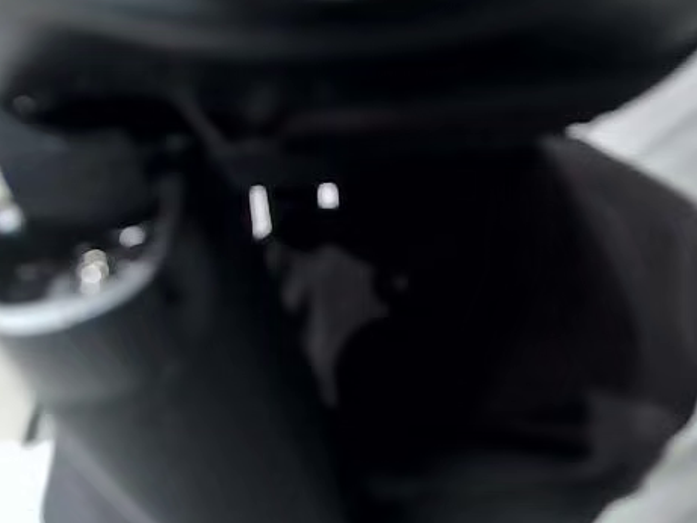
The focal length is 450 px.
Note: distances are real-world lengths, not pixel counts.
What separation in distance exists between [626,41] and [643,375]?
8.6 centimetres

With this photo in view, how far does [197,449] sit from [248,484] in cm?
1.2

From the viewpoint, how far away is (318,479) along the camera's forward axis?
0.083 m

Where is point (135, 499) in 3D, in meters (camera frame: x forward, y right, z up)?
(0.075, -0.034, -0.038)

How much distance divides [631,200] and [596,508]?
77 millimetres

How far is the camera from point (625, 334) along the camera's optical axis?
0.107 m

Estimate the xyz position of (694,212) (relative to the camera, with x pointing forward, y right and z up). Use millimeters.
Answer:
(116, 90, 13)

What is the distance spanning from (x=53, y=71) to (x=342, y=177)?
0.039 metres

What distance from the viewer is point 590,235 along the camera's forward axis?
0.104 m

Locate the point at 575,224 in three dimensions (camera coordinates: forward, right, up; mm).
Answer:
(103, 52, 8)

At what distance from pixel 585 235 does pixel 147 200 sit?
0.301ft

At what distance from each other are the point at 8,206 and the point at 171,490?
1.92 inches

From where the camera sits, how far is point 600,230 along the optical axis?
4.11 inches

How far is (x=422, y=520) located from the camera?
102 millimetres

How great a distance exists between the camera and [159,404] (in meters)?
0.064

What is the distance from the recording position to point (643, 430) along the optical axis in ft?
0.347

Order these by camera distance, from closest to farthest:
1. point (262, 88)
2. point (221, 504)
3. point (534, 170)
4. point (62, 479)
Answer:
1. point (262, 88)
2. point (221, 504)
3. point (534, 170)
4. point (62, 479)

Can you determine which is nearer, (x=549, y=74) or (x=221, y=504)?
(x=549, y=74)

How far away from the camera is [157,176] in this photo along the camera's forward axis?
0.059 m

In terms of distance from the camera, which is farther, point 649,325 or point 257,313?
point 649,325

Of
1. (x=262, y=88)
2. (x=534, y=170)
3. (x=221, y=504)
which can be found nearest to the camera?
(x=262, y=88)

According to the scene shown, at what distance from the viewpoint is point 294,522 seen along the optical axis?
0.271 ft

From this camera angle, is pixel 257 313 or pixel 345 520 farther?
pixel 345 520
